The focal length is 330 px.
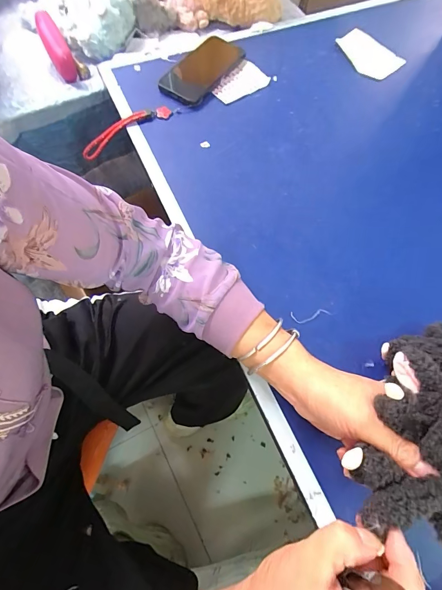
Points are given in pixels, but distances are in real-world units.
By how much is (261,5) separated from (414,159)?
1.296 ft

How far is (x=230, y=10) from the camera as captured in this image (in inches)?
24.35

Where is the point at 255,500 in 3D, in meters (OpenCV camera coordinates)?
(0.083, 0.498, 0.779)

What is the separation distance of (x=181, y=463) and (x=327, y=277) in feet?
2.071

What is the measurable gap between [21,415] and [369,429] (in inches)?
12.14

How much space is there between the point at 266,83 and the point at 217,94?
0.294 ft

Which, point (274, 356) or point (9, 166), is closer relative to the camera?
point (9, 166)

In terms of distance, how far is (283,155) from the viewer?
522 mm

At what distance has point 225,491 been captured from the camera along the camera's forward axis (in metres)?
0.787

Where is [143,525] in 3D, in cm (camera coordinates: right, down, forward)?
(-17.5, 52.0, 71.6)

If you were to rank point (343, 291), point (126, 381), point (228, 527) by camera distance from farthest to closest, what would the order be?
point (228, 527) → point (126, 381) → point (343, 291)

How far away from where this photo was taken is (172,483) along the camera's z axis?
2.590 feet

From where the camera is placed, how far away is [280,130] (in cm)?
53.9

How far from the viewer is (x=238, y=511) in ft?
2.526

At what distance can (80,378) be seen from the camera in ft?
1.450

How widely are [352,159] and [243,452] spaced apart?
0.702 meters

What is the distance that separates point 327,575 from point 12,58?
2.728 ft

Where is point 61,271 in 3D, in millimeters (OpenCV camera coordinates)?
(-147, -22, 297)

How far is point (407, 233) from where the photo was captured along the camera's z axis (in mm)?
464

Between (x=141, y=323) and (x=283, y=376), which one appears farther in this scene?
(x=141, y=323)

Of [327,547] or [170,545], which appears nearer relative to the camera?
[327,547]

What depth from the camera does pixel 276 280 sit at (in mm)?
431

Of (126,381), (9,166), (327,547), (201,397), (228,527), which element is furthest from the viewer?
(228,527)
